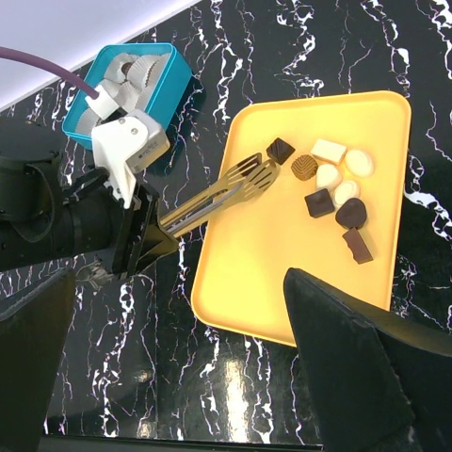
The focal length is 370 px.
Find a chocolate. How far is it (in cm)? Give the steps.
Location: (320, 204)
Endpoints: (307, 207), (331, 199)
Size in pixels = sqrt((331 - 307)**2 + (207 - 199)**2) = 25 px
Physical size ~ 2.7 cm
Depth = focal length * physical size / size in pixels = 370 * 2.7 / 25 = 40.0 cm
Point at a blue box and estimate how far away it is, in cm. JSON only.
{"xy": [167, 94], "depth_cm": 57.9}
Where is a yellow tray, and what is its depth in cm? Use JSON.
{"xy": [266, 235], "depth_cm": 45.5}
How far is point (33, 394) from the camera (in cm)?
10.9
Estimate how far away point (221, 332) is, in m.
0.45
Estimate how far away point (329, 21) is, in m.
0.51
